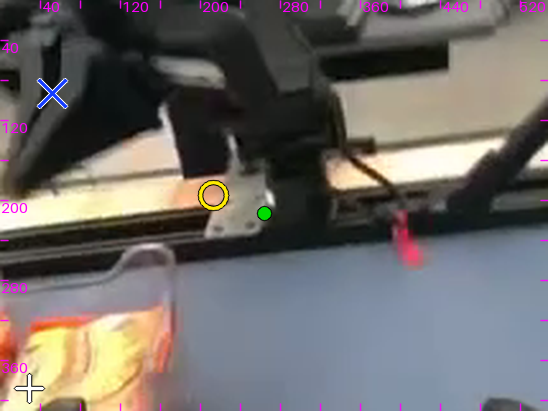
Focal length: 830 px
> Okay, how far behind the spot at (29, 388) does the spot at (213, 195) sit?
33.5 centimetres
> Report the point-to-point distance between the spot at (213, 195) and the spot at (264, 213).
9.7 centimetres
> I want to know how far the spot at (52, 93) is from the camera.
38.9 centimetres
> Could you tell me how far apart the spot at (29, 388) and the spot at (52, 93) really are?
19.4 centimetres
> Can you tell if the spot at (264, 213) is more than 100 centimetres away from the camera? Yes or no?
no
